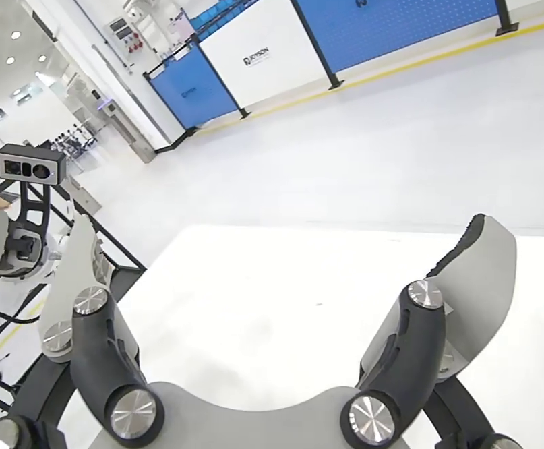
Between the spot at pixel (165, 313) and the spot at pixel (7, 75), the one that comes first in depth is the spot at pixel (165, 313).
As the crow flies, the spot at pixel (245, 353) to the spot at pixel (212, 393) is 7 centimeters.
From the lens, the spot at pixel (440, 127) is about 172 centimeters away.
